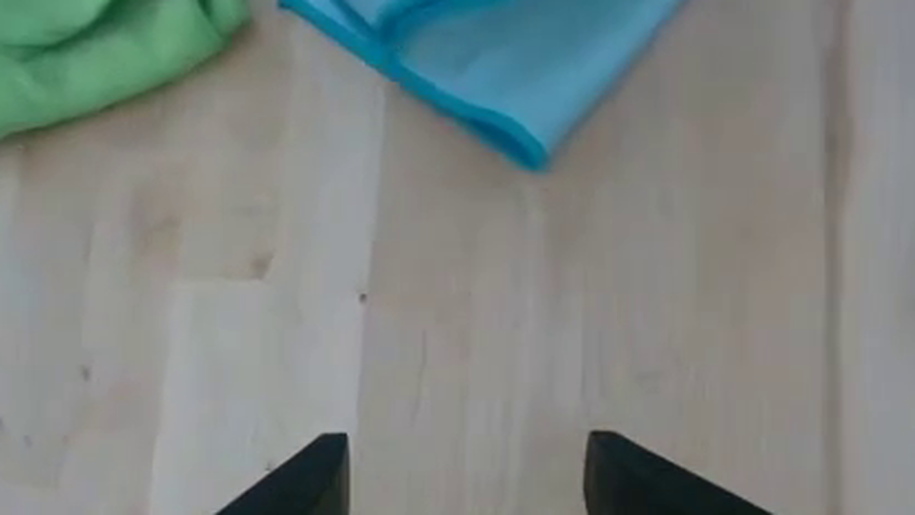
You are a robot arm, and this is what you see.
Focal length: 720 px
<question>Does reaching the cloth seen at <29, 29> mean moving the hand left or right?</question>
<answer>Left</answer>
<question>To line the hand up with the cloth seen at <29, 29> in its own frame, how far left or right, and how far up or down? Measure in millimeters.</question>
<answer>Left by 188 mm, up by 81 mm</answer>
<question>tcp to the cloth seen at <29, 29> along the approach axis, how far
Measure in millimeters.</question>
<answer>268 mm</answer>
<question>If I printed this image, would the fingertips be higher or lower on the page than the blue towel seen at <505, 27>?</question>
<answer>Lower</answer>
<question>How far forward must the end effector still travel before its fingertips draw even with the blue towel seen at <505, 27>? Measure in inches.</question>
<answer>10.0 in</answer>
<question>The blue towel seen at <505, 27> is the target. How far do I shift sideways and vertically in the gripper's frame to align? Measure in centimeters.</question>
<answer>Right by 3.4 cm, up by 8.0 cm</answer>
